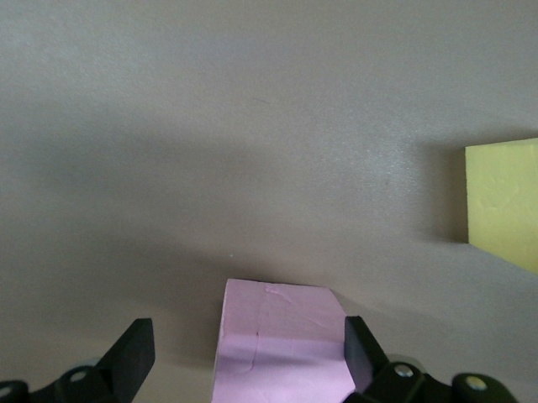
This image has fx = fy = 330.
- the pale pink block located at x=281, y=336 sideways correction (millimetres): right by 15
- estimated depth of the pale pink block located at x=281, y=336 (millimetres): 142
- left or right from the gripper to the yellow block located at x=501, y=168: right
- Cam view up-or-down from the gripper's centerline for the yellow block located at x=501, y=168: up
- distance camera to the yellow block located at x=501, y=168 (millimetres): 161
